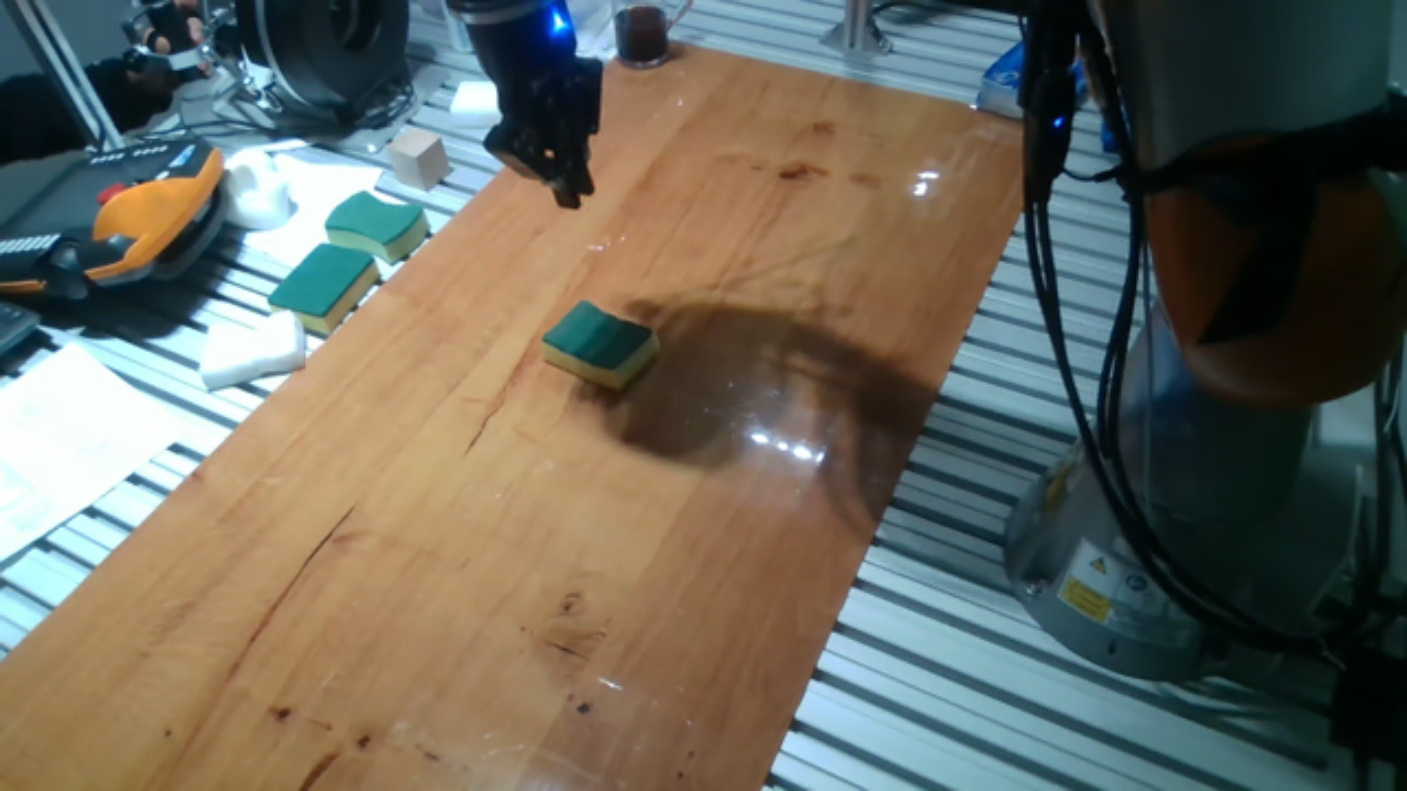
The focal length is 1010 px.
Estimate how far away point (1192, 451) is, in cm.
65.3
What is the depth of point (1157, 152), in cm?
49.5
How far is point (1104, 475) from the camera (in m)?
0.689
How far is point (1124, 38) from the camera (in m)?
0.492
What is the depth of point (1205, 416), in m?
0.539
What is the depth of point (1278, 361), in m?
0.490
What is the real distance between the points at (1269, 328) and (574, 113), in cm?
51.8
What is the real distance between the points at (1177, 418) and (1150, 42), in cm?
27.6
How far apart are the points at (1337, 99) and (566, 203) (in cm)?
54.5
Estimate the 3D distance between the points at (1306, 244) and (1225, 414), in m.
0.100
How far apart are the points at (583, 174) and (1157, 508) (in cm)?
50.7
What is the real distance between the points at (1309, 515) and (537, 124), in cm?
60.2
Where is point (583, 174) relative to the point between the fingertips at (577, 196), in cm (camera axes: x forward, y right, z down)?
-0.4, 0.6, -1.7
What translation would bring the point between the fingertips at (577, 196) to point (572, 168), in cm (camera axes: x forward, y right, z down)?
-0.3, -0.3, -2.3
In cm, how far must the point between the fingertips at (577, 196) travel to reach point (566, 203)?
2.5
